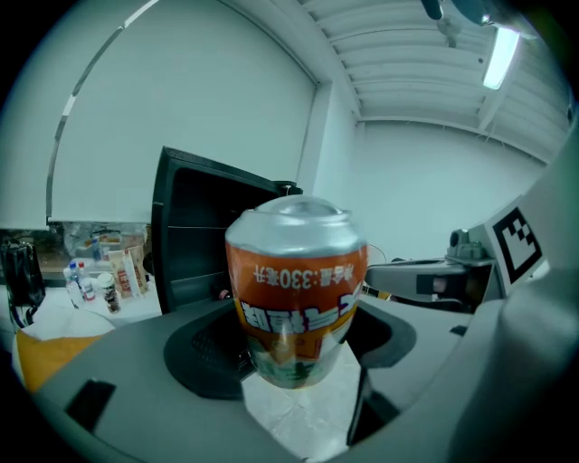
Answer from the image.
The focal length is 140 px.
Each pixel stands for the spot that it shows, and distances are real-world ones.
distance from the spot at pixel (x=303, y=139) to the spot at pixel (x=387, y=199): 1.42 m
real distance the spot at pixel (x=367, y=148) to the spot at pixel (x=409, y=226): 1.33 m
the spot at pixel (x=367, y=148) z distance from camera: 1.79 m
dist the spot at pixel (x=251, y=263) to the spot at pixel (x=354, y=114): 2.72 m
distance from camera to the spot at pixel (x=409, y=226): 1.55 m
